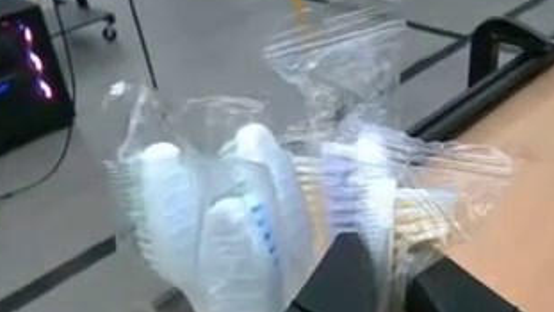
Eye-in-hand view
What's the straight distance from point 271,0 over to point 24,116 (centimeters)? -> 165
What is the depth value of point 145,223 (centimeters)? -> 12
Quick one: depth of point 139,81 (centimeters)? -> 266
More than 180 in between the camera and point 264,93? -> no
